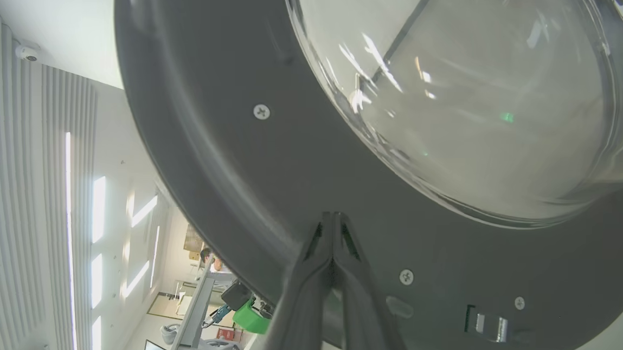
camera-to-point [513, 265] distance (cm) = 14.1
point [477, 320] distance from lens (cm) = 13.0
point [354, 187] z-depth (cm) = 13.2
